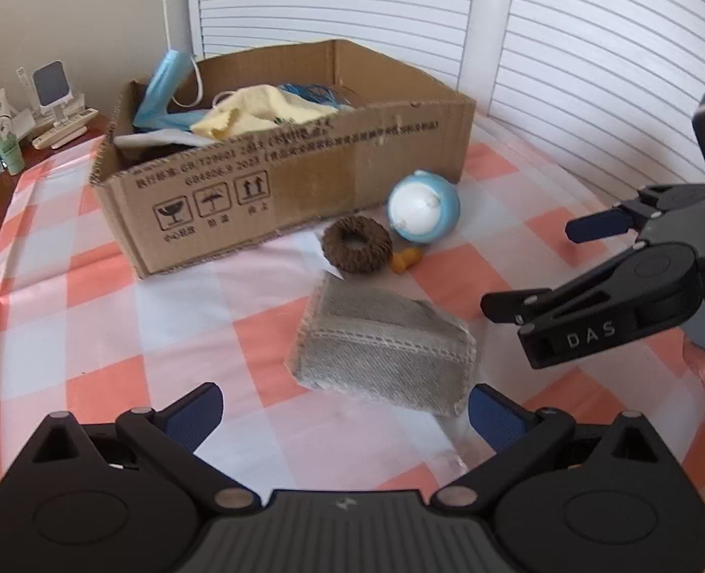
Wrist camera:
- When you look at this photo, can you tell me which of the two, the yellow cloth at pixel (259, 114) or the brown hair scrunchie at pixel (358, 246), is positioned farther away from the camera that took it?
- The yellow cloth.
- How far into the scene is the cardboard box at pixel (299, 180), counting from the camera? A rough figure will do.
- 22 centimeters.
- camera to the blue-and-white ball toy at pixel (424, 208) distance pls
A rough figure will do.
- 22 centimeters.
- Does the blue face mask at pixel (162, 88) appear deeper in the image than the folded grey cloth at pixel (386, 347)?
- Yep.
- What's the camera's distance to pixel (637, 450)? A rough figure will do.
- 6 centimeters.
